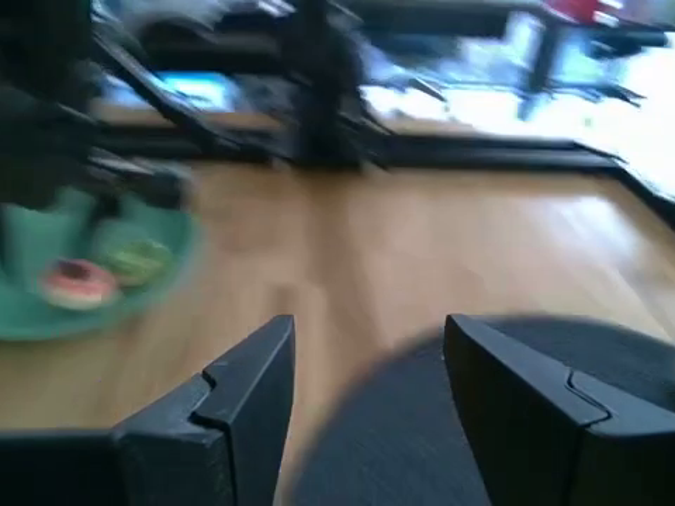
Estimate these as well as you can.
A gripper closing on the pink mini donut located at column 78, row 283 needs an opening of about 3.5 centimetres.
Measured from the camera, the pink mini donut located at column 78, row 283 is 32.3 centimetres away.
